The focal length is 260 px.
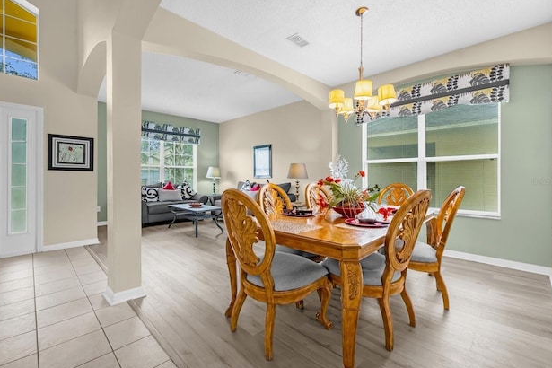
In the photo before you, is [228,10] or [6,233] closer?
[228,10]

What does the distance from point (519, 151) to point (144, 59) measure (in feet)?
16.3

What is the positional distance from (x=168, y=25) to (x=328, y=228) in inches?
99.2

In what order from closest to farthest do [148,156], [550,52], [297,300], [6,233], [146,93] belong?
[297,300]
[550,52]
[6,233]
[146,93]
[148,156]

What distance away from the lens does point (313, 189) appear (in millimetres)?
2993

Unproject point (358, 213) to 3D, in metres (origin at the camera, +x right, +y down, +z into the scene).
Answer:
(0.68, 0.24, 2.09)

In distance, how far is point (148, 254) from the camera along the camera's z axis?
353 cm

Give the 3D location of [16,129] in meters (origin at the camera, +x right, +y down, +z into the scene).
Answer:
(-3.48, -0.73, 3.46)

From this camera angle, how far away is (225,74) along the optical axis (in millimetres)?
4144

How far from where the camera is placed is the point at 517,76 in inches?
116

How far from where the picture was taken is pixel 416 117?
3.81 metres

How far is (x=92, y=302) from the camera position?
2.23m

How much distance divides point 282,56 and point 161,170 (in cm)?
474

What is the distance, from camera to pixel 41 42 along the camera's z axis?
3549mm

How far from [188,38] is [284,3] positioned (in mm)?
1067

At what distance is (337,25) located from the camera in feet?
8.93

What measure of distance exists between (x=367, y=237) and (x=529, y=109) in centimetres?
297

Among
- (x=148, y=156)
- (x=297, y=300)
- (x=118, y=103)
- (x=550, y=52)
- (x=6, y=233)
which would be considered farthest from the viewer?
(x=148, y=156)

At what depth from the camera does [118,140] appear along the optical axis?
2.20 meters

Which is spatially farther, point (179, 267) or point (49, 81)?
point (49, 81)

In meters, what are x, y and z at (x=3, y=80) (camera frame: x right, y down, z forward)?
(-3.51, -1.33, 3.31)

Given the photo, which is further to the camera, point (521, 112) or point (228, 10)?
point (521, 112)

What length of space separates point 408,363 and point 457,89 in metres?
3.35
